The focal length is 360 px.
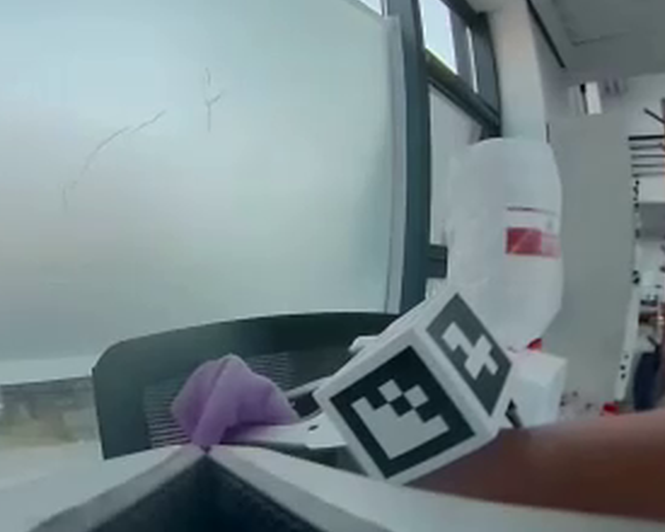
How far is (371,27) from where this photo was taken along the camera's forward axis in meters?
1.333

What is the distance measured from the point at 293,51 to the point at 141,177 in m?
0.647

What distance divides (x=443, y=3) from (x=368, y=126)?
53.19 inches

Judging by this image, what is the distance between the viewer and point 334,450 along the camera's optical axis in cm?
20.0

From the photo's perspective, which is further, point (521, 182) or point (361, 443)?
point (521, 182)

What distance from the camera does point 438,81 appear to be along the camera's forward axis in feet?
5.354

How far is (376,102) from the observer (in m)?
1.344

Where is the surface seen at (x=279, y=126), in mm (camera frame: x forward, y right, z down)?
(998, -135, -395)

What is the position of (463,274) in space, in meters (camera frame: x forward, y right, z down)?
(0.918, 0.315, 0.020)

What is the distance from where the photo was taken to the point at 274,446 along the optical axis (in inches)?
8.88

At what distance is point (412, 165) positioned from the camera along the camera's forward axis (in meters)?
1.445

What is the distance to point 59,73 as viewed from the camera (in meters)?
0.548

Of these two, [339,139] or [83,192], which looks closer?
[83,192]

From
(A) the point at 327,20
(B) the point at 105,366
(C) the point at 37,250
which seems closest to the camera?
(B) the point at 105,366

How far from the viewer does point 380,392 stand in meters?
0.176

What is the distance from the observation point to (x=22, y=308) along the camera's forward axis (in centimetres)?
53.3

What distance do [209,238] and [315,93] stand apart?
0.597 meters

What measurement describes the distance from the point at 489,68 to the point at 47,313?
2582mm

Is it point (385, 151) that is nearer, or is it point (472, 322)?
point (472, 322)

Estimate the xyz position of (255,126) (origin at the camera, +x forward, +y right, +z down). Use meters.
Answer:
(0.935, -0.192, -0.377)

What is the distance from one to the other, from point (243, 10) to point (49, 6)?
53.2 centimetres

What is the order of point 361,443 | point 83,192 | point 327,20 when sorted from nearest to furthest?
point 361,443, point 83,192, point 327,20

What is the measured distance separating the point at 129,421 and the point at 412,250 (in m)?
1.317
